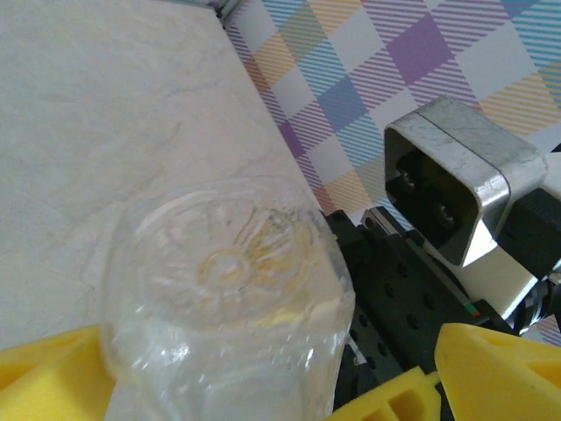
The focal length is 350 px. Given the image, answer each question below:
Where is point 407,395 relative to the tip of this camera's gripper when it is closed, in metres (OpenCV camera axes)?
(0.041, 0.023, 0.016)

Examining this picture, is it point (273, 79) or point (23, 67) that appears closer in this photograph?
point (23, 67)

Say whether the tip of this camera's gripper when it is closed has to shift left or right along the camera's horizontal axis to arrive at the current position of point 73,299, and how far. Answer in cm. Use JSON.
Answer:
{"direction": "left", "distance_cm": 21.9}

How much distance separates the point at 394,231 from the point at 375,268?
0.79 inches

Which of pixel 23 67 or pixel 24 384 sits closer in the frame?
pixel 24 384

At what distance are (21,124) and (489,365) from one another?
49.0 cm

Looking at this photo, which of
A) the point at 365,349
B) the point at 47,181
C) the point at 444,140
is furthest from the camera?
the point at 47,181

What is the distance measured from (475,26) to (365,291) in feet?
1.934

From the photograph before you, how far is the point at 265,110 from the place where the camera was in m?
0.738

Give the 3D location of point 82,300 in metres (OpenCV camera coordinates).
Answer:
(-0.212, 0.097, 0.375)

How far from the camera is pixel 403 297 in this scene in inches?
5.72

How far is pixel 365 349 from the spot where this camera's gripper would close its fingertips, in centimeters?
9.7

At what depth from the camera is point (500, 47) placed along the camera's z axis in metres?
0.547

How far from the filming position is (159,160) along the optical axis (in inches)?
20.10

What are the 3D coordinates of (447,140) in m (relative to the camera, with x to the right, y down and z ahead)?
(0.049, -0.020, 0.097)

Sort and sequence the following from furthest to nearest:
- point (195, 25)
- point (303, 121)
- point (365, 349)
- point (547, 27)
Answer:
point (303, 121) > point (195, 25) > point (547, 27) > point (365, 349)

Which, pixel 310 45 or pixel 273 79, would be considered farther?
pixel 273 79

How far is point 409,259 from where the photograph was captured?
142mm

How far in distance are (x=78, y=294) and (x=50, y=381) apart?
0.358m

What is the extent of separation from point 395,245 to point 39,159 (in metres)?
0.418

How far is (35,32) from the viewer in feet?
1.477

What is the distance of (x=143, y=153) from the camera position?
1.625ft

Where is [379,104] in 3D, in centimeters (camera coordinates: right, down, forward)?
(20.8, -21.3, 68.3)

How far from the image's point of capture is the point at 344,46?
0.687m

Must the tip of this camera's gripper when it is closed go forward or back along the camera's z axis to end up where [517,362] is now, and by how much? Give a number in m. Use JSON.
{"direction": "back", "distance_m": 0.026}

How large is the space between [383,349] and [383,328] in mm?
11

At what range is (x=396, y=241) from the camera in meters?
0.148
